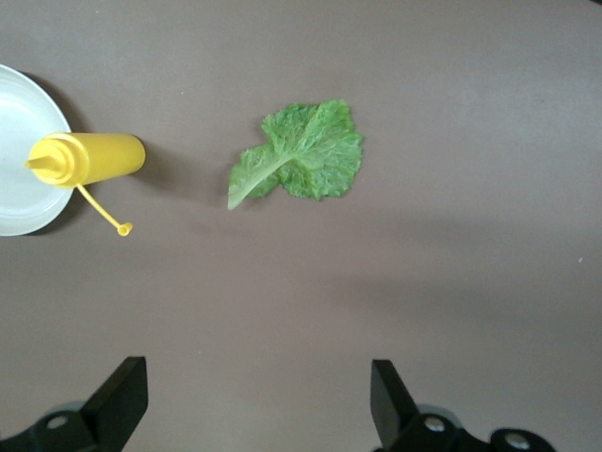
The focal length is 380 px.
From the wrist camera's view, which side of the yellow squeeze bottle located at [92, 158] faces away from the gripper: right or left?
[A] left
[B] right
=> A
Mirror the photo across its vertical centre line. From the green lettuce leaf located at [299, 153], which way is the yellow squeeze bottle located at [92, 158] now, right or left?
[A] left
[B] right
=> B
